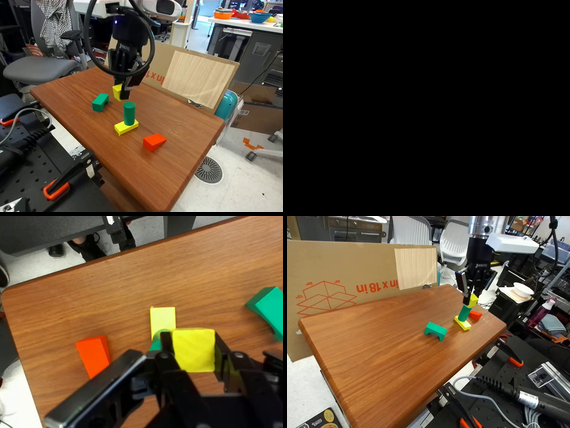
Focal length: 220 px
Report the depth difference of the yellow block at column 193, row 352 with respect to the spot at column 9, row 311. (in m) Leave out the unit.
-0.139
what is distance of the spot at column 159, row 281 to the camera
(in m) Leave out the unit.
0.265
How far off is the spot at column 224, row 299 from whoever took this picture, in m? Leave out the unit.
0.256
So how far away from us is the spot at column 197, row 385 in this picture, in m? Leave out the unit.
0.269
